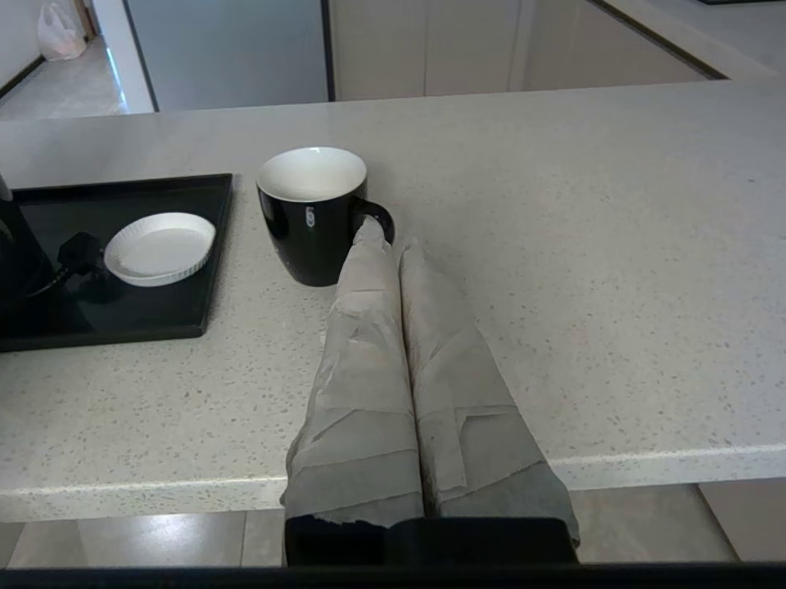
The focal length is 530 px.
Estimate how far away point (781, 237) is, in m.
0.445
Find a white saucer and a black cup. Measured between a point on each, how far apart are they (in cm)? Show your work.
White saucer: at (157, 250), depth ≈ 45.2 cm
Black cup: at (318, 173), depth ≈ 42.4 cm
Difference across the image ≈ 15.2 cm
Depth difference = 45.2 - 42.4 = 2.8 cm
Distance = sqrt(difference across the image^2 + depth difference^2) = sqrt(15.2^2 + 2.8^2) = 15.5 cm
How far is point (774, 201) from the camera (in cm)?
48.5
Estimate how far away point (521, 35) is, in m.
1.630
